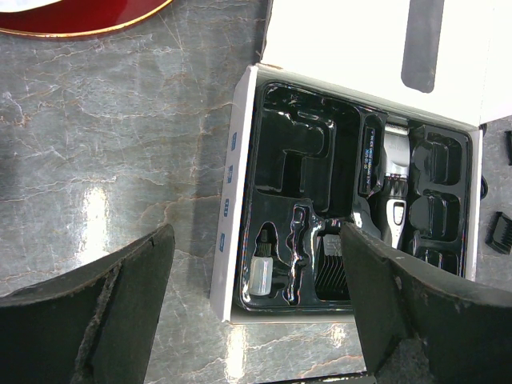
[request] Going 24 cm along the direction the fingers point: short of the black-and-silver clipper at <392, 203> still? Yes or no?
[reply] No.
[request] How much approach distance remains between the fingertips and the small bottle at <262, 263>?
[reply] 3.9 cm ahead.
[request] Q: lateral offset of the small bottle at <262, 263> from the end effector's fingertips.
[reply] 0.3 cm to the right, approximately.
